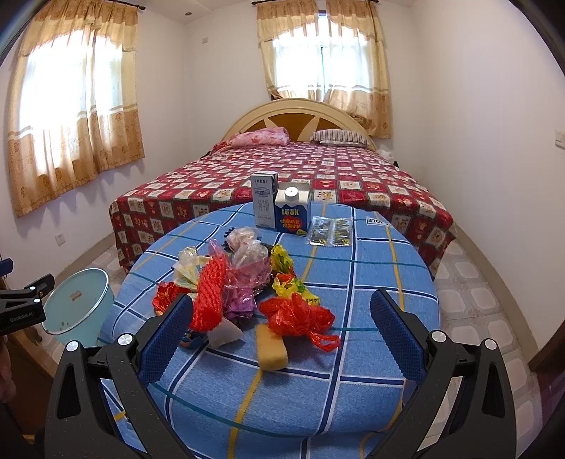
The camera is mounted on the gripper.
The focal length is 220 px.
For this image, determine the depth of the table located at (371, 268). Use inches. It's roughly 14.1 inches from the lens.
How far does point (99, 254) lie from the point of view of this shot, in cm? The camera is 153.8 centimetres from point (99, 254).
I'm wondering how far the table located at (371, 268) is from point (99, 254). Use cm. ~221.2 centimetres
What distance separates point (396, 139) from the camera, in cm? About 224.3 centimetres.
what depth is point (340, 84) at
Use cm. 213.0 centimetres.
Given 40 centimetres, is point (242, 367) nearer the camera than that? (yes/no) Yes.
